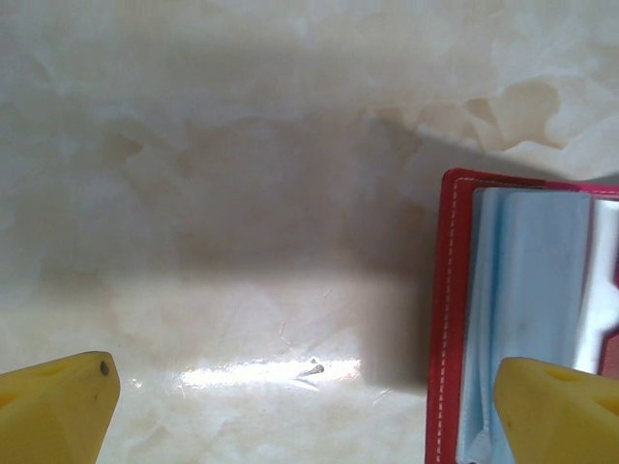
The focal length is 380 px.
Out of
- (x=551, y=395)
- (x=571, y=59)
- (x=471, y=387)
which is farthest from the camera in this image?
(x=571, y=59)

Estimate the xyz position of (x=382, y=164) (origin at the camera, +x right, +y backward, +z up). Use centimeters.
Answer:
(3.0, -14.5, 2.7)

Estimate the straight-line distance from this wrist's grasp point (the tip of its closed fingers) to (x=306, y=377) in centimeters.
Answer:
6.1

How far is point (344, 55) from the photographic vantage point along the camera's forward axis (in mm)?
137

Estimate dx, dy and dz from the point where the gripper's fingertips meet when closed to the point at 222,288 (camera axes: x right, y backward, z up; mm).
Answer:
(-31, -48, 14)

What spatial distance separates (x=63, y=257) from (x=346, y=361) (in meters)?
0.112

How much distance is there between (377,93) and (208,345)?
0.114 m

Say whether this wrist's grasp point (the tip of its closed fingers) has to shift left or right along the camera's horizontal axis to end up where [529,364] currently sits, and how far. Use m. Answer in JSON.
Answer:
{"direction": "right", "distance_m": 0.050}

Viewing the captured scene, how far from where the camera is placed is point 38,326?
13.4 cm

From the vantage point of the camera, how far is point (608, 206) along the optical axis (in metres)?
0.150

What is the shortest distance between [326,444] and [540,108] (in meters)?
0.161

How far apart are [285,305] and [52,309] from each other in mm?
83

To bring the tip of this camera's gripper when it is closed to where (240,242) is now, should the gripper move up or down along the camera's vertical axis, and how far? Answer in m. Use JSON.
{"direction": "up", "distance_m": 0.032}

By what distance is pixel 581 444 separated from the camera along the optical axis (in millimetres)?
67

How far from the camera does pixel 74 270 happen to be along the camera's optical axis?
0.438 feet

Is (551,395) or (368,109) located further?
(368,109)

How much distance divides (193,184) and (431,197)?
0.090 metres

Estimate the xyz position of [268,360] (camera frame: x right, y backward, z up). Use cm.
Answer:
(-1.3, -14.8, -4.9)

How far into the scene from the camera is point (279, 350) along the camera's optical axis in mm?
148

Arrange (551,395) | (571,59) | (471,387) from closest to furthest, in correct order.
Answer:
(551,395) → (471,387) → (571,59)

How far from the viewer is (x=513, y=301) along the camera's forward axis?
126 millimetres

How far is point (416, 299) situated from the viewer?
153mm

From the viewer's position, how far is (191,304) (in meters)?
0.141

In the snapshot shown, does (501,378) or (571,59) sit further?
(571,59)

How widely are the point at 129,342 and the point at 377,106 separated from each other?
12.7cm

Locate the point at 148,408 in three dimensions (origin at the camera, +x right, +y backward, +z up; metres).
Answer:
(-0.059, -0.143, -0.066)

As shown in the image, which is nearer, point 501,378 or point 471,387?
point 501,378
